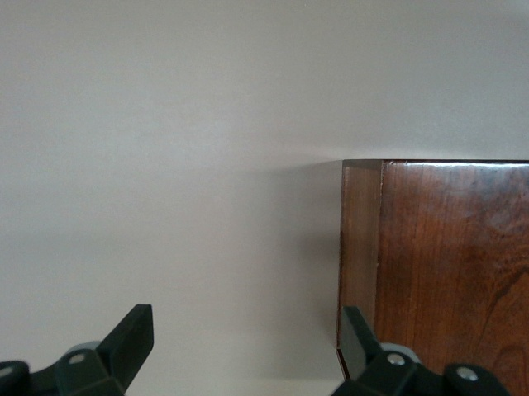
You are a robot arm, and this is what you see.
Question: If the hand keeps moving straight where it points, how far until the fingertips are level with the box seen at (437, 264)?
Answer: 17.8 centimetres

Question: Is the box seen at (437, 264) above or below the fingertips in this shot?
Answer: above

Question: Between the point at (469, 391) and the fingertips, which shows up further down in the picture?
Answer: the point at (469, 391)

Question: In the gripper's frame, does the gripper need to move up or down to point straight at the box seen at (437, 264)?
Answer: down

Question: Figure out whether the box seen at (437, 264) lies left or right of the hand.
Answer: right

